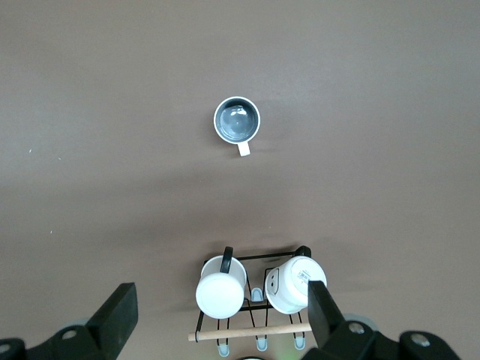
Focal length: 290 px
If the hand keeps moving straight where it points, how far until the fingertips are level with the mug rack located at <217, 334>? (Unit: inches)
13.5 in or so.
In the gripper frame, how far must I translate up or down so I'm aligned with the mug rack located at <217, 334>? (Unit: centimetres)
Shift 26.6 cm down.
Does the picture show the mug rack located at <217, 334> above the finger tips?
No.
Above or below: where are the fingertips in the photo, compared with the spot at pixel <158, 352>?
In the photo, the fingertips are above the spot at pixel <158, 352>.
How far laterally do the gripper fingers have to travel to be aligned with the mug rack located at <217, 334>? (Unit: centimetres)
3.1 cm left, roughly.
